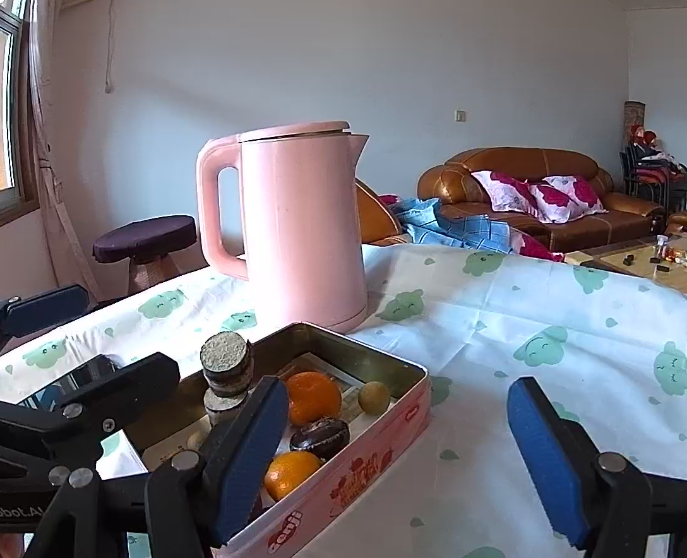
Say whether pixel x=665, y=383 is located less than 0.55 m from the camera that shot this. yes
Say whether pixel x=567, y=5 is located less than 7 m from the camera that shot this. yes
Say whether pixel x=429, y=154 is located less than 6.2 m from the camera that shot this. yes
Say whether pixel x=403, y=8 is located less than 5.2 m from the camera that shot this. yes
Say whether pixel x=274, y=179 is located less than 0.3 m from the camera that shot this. no
